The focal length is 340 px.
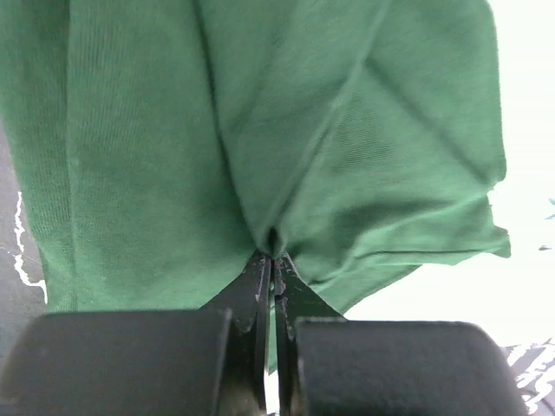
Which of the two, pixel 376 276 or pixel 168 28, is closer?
pixel 168 28

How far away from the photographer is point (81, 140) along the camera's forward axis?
0.10 m

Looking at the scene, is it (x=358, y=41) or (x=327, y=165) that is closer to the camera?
(x=358, y=41)

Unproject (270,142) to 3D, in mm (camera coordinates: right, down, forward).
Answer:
(-3, -24, 117)

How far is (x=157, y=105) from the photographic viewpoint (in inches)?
4.07

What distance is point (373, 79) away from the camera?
11.8 centimetres

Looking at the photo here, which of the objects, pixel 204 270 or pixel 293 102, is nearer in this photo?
pixel 293 102

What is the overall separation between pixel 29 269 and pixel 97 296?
4.7 centimetres

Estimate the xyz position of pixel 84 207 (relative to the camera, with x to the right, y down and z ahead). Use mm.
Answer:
(-64, -1, 110)

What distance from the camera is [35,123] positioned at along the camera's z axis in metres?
0.10

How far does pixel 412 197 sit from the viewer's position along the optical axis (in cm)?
14.0

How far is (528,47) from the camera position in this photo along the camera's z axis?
136 mm

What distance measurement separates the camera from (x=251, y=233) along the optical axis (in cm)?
14.1

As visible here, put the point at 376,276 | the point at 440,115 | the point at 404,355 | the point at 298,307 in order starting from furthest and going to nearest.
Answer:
the point at 376,276, the point at 440,115, the point at 298,307, the point at 404,355

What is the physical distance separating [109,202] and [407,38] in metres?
0.11

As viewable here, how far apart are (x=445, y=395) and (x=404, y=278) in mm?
165

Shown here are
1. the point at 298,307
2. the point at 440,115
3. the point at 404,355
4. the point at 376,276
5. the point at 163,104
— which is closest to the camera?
the point at 404,355

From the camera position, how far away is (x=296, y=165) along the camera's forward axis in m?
0.12

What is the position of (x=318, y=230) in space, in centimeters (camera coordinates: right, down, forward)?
(1.7, 0.9, 14.6)

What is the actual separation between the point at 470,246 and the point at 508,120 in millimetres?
60

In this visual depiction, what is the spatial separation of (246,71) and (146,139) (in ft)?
0.13

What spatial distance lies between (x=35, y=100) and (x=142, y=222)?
48 mm

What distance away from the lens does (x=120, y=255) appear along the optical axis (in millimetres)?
122
